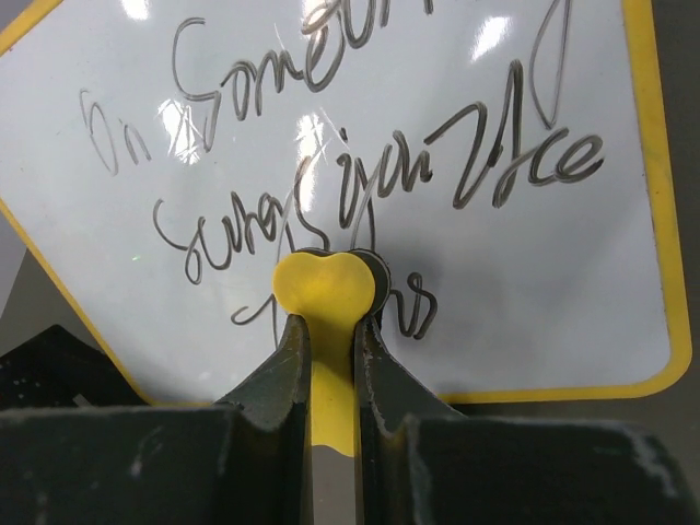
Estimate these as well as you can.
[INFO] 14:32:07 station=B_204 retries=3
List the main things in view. Whiteboard, handwriting, yellow object, dark gripper
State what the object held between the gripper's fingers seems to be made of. It seems to be made of plastic, at least on its yellow part.
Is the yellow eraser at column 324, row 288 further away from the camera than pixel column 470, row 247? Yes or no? no
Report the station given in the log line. B_204
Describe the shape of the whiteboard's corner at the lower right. Rounded
